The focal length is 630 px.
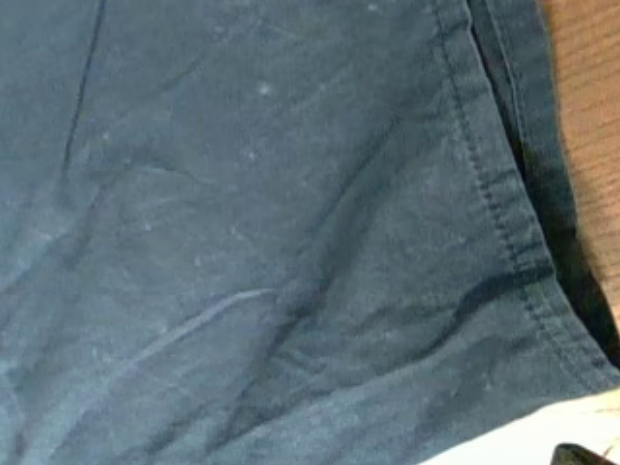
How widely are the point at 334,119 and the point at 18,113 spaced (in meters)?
0.13

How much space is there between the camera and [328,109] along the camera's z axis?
223 mm

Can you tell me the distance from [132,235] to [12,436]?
5.66 inches

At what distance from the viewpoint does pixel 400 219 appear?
232 mm

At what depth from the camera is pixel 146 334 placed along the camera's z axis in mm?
269

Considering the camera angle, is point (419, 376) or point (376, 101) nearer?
point (376, 101)

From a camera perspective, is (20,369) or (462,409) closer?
(462,409)

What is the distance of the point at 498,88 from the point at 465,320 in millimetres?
84

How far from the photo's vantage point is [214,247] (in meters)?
0.25

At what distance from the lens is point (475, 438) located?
0.846ft

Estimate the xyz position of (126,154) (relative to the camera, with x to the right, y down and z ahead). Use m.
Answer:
(-0.072, -0.031, 0.241)

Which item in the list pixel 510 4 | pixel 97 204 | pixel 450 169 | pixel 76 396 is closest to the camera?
pixel 510 4

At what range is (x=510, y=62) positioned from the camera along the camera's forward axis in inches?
8.23

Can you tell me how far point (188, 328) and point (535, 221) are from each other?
140 mm

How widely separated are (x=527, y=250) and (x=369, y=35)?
0.09 meters

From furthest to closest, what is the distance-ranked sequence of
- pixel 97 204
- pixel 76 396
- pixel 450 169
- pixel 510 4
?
pixel 76 396 > pixel 97 204 > pixel 450 169 > pixel 510 4

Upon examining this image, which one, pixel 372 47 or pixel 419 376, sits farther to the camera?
pixel 419 376

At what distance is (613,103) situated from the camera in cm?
20.9

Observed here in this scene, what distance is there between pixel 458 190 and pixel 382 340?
0.07 meters

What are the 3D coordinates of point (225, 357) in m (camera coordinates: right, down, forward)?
(-0.036, 0.054, 0.266)

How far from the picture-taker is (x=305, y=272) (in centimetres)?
24.6

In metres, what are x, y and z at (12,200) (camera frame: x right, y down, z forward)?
(-0.127, -0.014, 0.257)

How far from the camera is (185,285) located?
257 mm
